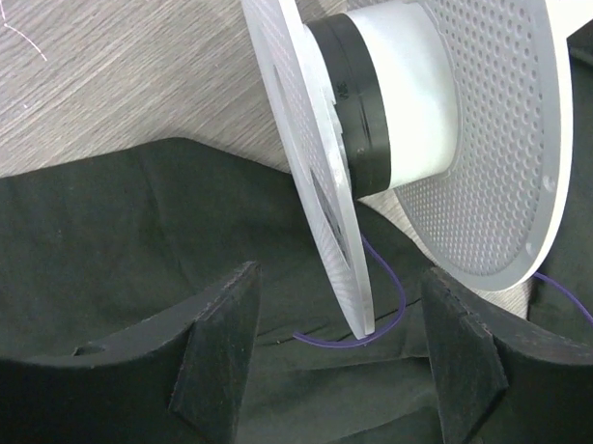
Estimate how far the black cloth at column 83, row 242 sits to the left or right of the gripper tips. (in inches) left by 6.6in
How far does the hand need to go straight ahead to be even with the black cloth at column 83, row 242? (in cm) about 7.9cm
